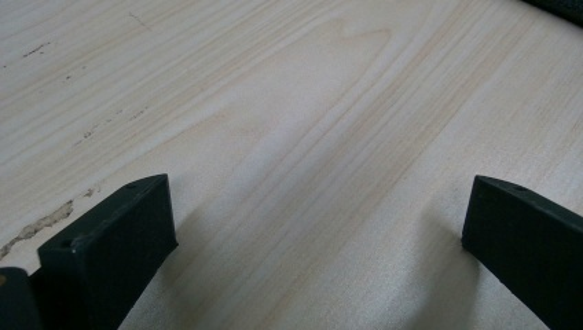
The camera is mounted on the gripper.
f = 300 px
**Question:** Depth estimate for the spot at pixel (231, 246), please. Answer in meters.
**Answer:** 0.098 m

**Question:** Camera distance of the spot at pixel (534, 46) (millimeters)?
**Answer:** 138 mm

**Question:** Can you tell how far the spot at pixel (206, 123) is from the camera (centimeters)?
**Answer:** 11.9 cm

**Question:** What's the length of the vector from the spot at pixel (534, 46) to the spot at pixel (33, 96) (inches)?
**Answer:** 8.8 in

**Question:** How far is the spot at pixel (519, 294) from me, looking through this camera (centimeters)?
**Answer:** 7.0 cm

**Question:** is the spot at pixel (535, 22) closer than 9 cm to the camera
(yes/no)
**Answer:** no

